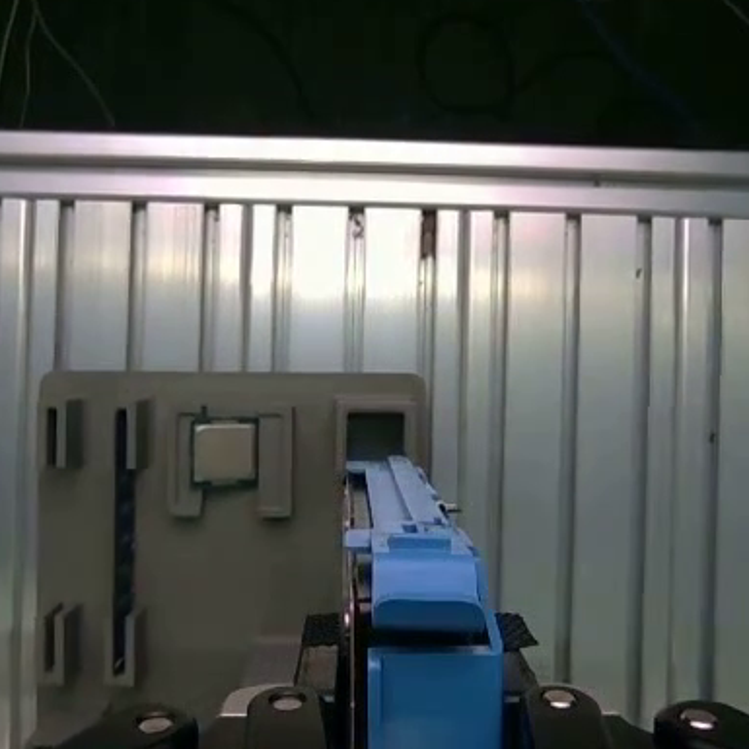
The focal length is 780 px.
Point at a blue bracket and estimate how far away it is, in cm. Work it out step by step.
Pixel: (434, 674)
Edge pixels: (383, 639), (497, 628)
Size in pixels = √((497 − 383)² + (639 − 628)²) = 115 px
True size ≈ 1.9 cm
Depth = focal length × true size / size in pixels = 780 × 1.9 / 115 = 12.9 cm
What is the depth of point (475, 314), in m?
0.43
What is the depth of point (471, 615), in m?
0.12
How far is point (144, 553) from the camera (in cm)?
41.3
